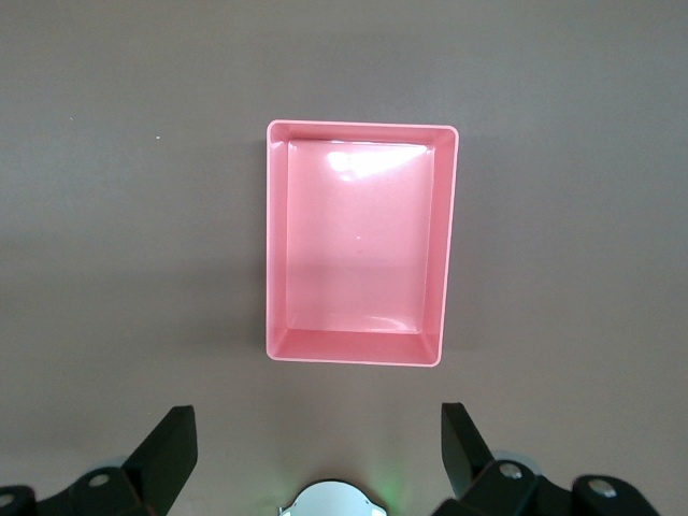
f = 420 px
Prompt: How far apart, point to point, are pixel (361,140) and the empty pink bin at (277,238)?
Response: approx 0.189 meters

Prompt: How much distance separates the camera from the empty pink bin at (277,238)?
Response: It's 0.596 meters away.

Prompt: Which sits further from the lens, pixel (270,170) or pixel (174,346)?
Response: Pixel (174,346) is further.

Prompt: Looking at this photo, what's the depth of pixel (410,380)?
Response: About 0.680 meters from the camera.

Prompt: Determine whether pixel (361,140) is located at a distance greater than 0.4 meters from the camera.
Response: Yes

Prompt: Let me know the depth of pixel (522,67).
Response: Roughly 0.591 meters from the viewpoint.

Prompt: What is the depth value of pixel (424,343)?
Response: It's about 0.633 meters away.

